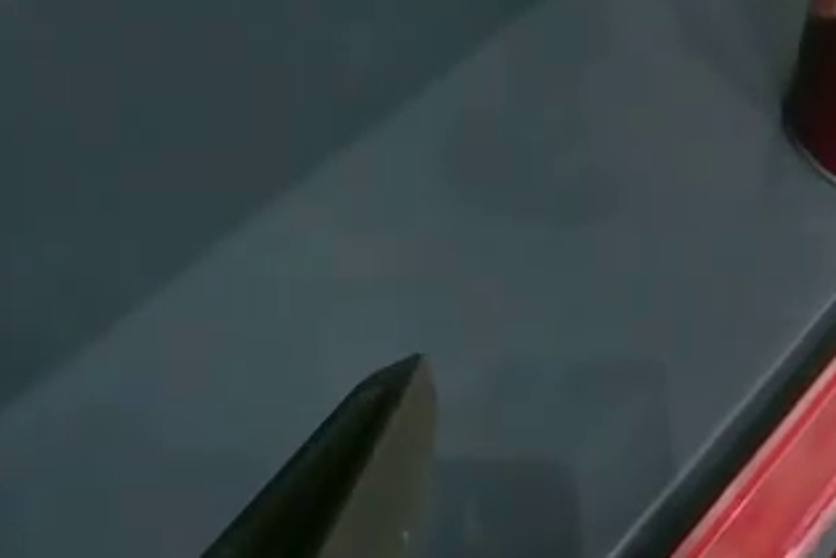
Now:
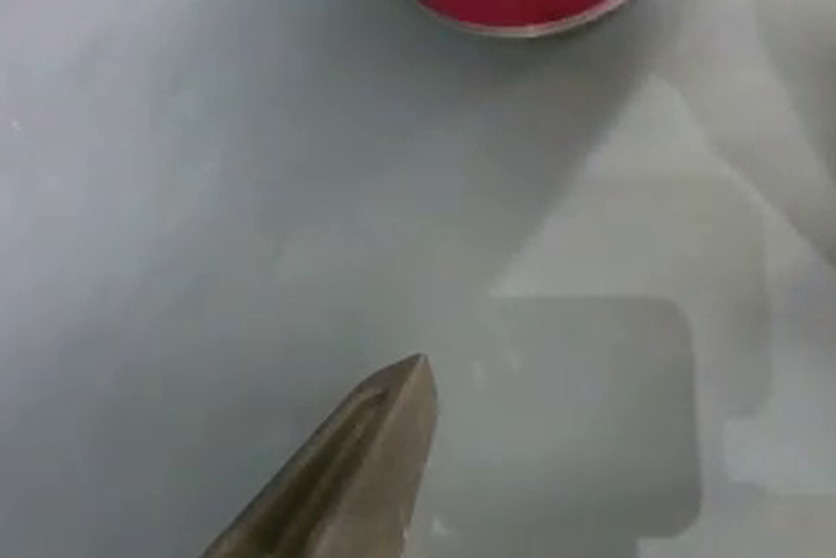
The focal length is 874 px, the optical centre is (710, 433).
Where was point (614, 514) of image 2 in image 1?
[637, 93]
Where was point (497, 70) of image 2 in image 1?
out of view
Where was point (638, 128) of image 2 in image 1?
out of view
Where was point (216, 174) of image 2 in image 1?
out of view
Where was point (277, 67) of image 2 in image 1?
out of view
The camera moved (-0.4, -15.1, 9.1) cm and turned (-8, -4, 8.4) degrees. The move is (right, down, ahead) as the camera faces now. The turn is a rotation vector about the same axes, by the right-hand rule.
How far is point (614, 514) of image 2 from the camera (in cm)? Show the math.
In image 1: (637, 93)
Lens distortion: small
Corrected for the turn = (637, 93) rotated by (8, 4, -8.4) degrees = (634, -43)
Shift in y = -43 - 514 = -557 px
Pixels from centre = -43 - 433 = -476 px
Depth = (focal length * move down - pixels from centre * move ahead) / shift = (874 * (-15.1) - (-476) * 9.1) / (-557) = (-13197.4 - (-4331.6)) / (-557) = -8865.8 / (-557) = 15.9 cm
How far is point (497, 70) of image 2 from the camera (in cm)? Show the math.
In image 1: out of view, so can't triangulate
Depth by eye ≈ 18.9 cm
